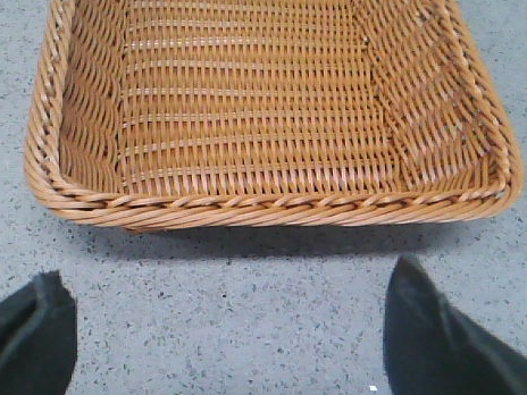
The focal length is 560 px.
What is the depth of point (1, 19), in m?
0.398
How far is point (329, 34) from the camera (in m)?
0.401
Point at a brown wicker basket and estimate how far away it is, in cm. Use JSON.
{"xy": [223, 85], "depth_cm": 36.3}
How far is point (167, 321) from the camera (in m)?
0.286
